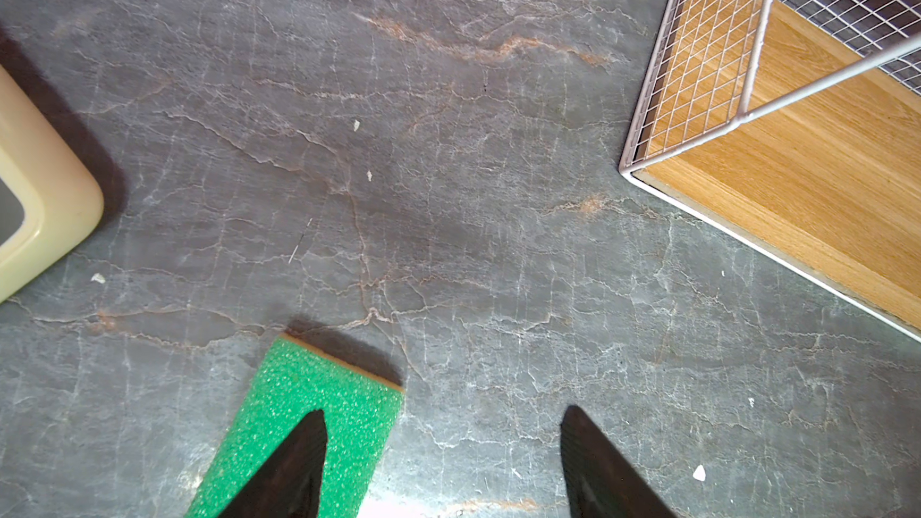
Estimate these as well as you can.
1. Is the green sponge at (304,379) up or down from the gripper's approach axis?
Move the gripper down.
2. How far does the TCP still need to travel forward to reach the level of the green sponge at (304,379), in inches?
Still 2.3 in.
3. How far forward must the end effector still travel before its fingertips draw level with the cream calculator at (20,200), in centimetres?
I'd say 7.9 cm.
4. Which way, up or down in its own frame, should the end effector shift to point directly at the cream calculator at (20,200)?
Move up.
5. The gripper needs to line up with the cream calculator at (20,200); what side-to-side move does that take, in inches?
6.9 in to the left, approximately.
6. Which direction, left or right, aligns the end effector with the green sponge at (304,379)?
Left for the green sponge at (304,379).
